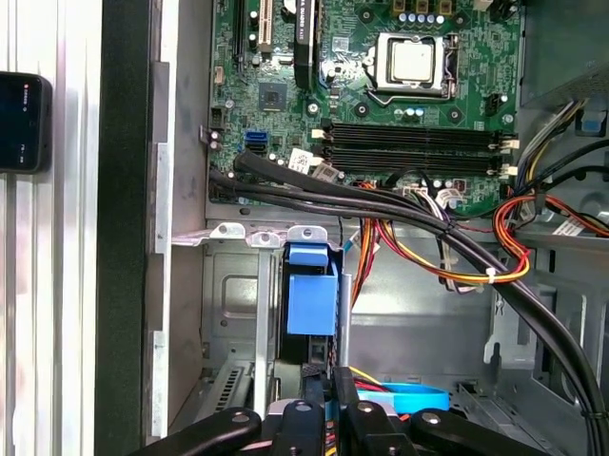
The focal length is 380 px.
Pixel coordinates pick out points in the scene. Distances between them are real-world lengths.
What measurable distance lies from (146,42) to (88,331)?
27.4 cm

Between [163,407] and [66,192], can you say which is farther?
[66,192]

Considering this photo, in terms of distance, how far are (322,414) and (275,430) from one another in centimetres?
1.4

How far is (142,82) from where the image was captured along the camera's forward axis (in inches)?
5.63

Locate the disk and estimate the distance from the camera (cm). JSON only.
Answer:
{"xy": [313, 302], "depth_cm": 16.5}

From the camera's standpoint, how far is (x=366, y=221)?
0.25 metres

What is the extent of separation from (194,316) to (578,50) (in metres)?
0.33

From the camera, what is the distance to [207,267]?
31.8cm

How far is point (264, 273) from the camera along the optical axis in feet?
0.55

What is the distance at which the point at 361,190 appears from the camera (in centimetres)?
23.7

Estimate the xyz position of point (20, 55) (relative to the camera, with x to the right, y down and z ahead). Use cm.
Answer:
(-23.8, -14.9, 31.2)

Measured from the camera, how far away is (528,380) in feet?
0.90

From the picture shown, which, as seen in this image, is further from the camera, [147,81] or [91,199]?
[91,199]

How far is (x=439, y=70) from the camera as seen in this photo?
11.72 inches

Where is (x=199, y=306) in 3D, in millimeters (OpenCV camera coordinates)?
(-85, 59, 302)

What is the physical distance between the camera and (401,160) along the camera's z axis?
0.30 metres

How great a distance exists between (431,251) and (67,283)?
316 mm

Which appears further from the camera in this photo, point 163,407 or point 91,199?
point 91,199
